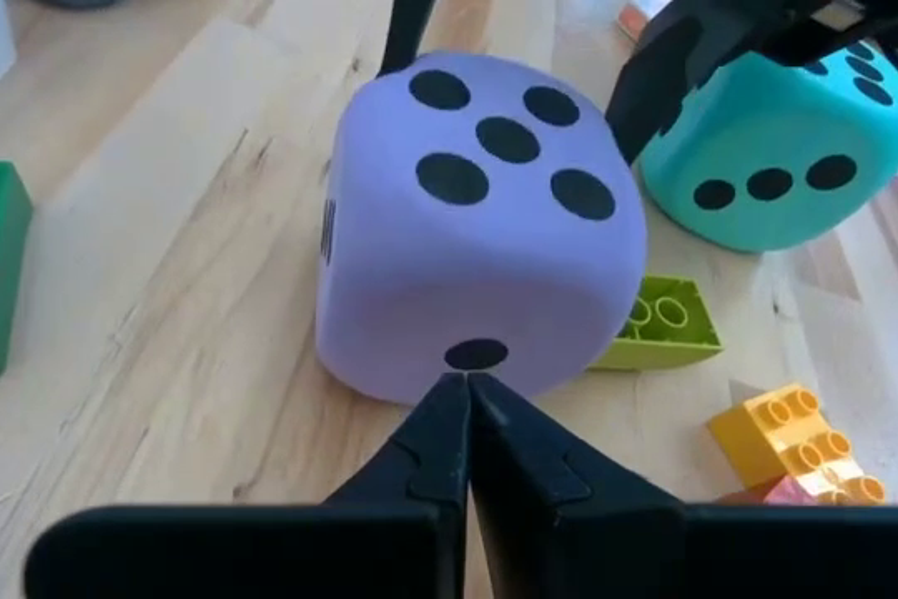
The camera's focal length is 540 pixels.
If the image were mistakenly rotated a full 360 degrees, which side of centre would the teal die at <782, 147> land on, left or right?
(A) right
(B) left
Answer:
(A)
On which side should I place a label so it stays clear of the teal die at <782, 147>, right or left?
(A) left
(B) right
Answer:
(A)
